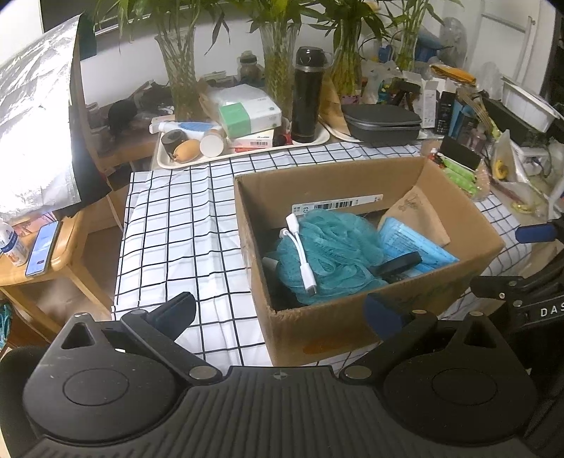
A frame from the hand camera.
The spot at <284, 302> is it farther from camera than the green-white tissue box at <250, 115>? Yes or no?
no
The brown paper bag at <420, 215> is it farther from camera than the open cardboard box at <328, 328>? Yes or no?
yes
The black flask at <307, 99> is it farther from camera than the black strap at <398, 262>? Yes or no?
yes
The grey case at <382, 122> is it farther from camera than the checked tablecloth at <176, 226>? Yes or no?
yes
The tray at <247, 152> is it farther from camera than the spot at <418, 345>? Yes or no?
yes
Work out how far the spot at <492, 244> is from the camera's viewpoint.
0.223 meters, roughly.
